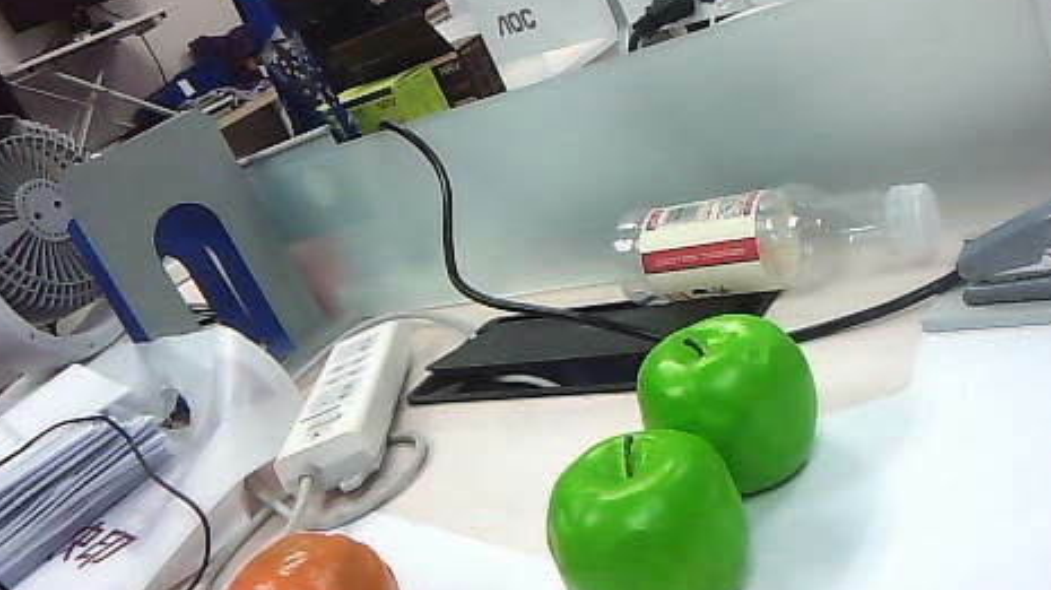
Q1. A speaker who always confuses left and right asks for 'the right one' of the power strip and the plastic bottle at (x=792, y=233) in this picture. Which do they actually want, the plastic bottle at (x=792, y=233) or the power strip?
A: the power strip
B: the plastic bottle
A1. A

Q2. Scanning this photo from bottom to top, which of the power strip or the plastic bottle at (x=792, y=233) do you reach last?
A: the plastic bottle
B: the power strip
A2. A

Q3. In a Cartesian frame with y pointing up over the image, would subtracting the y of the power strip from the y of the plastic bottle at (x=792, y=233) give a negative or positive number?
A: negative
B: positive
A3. B

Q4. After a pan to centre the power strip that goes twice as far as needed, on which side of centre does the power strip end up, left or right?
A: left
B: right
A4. B

